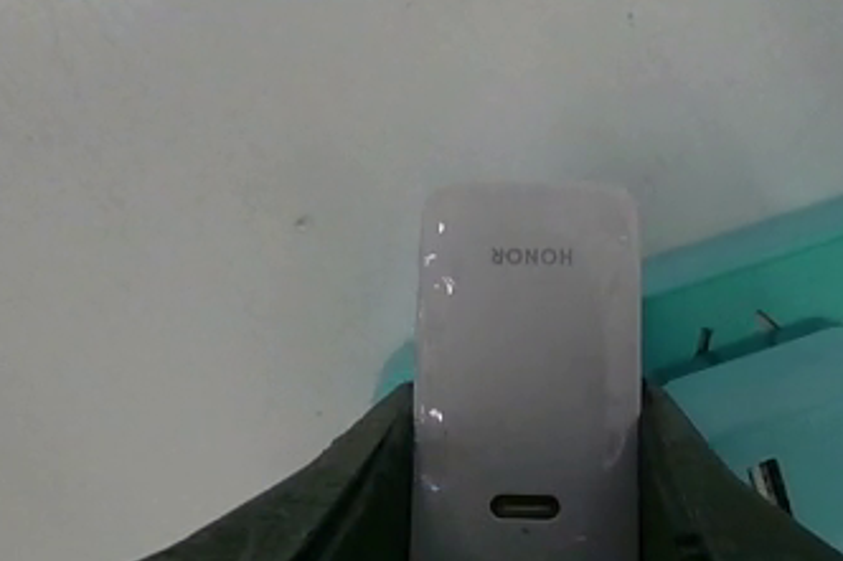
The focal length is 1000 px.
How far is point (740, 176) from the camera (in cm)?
21.9
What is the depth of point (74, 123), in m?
0.198
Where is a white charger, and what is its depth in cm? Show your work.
Position in the image: (531, 267)
Edge pixels: (414, 396), (637, 402)
Size in the image = √((637 - 414)² + (402 - 396)²) = 223 px
Real size ≈ 2.8 cm
Distance = focal length · real size / size in the image = 1000 · 2.8 / 223 = 12.6 cm
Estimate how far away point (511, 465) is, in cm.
12.5
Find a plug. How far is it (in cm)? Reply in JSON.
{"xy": [818, 420], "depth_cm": 15.6}
